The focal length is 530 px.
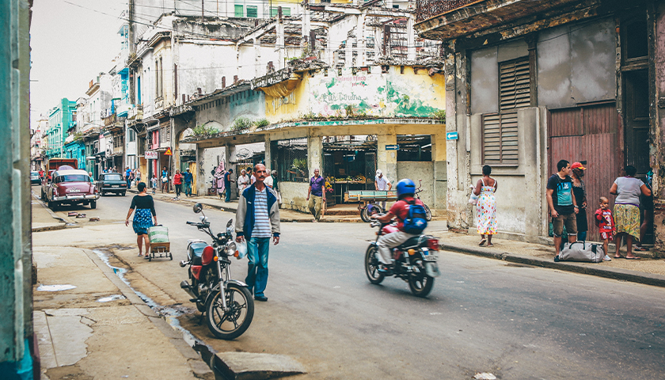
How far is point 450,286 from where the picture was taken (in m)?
7.92

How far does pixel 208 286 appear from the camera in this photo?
6086 millimetres

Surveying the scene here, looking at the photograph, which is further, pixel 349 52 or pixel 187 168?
pixel 187 168

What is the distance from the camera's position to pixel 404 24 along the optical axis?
34.5 m

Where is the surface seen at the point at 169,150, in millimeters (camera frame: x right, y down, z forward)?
(-12111, -2962, 39156)

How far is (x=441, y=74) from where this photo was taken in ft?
74.3

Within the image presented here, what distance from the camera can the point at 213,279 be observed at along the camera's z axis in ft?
19.9

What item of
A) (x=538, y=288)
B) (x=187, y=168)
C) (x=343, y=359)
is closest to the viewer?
(x=343, y=359)

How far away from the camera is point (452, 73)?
1480 centimetres

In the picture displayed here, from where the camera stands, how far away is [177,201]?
31047 mm

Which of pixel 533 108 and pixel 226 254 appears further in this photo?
pixel 533 108

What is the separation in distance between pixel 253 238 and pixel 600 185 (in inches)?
308

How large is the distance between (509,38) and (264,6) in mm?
42111

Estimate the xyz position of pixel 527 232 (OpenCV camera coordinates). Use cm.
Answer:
(469, 102, 1270)

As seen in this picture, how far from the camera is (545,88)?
40.2 ft

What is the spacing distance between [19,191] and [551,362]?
170 inches

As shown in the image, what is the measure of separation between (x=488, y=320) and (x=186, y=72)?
3665cm

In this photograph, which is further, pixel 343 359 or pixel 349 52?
pixel 349 52

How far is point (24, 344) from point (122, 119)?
56074 millimetres

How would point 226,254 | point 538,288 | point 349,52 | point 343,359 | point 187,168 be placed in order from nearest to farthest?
point 343,359, point 226,254, point 538,288, point 349,52, point 187,168

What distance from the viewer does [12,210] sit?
7.37 ft

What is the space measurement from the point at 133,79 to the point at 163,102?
11253mm

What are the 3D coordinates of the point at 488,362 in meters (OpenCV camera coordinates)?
(1.39, 1.53, 4.69)
